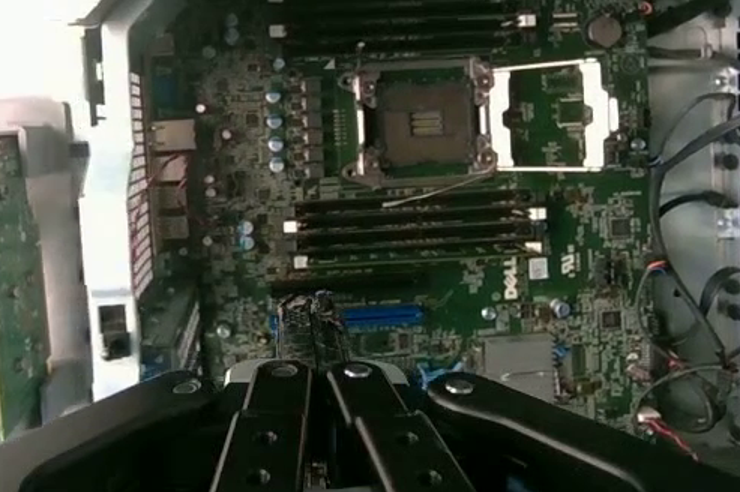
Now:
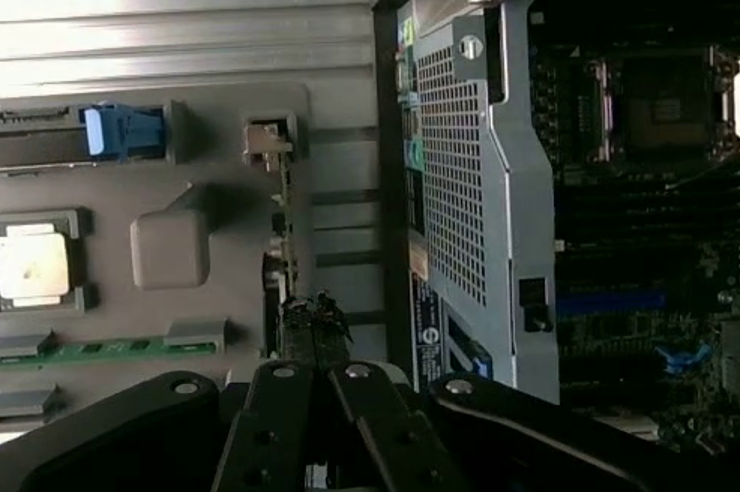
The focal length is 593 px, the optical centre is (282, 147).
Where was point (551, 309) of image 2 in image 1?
[133, 337]
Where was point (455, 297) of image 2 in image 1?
hidden
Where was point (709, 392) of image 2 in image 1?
hidden
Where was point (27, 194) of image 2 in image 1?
out of view
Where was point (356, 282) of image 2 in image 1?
hidden
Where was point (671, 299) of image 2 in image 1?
[434, 315]
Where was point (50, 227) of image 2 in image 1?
out of view
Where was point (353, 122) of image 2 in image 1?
hidden
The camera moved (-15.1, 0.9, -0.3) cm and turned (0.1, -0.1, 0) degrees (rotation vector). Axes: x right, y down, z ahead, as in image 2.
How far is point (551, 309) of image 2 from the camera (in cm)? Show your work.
In image 1: (133, 337)
Lens distortion: small
Without the rotation = (133, 337) rotated by (-0.1, 0.1, 0) degrees = (134, 338)
Disparity in x = 134 - 551 = -417 px
Pixels from centre = 134 - 282 = -148 px
Depth = (focal length · move right - pixels from centre · move ahead) / disparity = (593 · (-15.1) - (-148) · (-0.3)) / (-417) = (-8954.3 - 44.4) / (-417) = -8998.7 / (-417) = 21.6 cm
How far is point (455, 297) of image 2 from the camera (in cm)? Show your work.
In image 1: hidden, so can't triangulate
Depth by eye ≈ 28.0 cm
